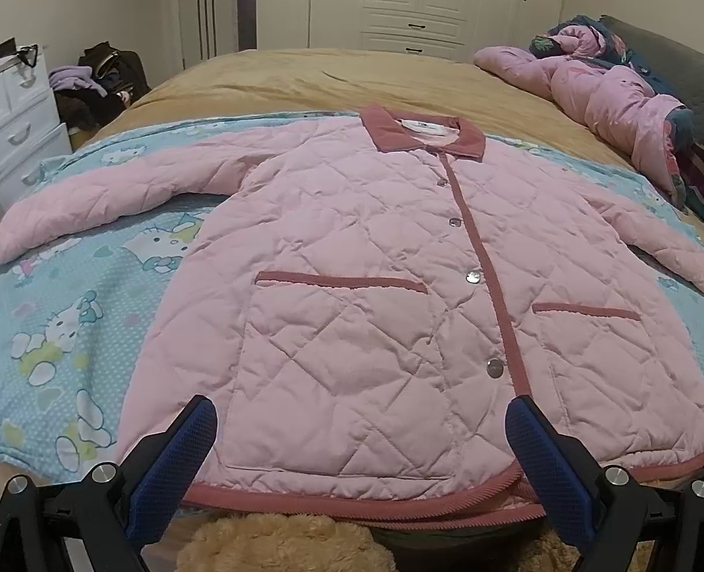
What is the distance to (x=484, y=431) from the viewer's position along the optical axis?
219 mm

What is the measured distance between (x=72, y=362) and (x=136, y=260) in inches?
5.52

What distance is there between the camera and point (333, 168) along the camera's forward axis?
46.8cm

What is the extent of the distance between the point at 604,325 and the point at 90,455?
473mm

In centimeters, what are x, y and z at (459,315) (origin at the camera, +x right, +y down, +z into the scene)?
(9.0, 2.4, 28.7)

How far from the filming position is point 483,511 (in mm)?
185

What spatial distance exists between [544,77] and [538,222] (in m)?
1.23

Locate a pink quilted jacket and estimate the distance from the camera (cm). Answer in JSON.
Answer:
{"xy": [388, 294], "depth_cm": 29.7}

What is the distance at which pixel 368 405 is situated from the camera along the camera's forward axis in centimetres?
23.0

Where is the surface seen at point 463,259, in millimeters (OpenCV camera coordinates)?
(111, -27, 340)

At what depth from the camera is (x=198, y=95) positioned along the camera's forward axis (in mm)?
815

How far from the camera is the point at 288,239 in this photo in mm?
344

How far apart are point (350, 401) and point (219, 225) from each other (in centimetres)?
23.2

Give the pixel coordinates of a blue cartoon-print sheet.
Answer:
(43, 328)

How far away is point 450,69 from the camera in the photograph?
1324 mm

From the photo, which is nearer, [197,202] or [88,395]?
[88,395]

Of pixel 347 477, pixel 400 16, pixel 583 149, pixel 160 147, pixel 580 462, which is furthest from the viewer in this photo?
pixel 400 16

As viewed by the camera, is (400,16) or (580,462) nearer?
(580,462)

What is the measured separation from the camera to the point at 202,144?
19.43 inches
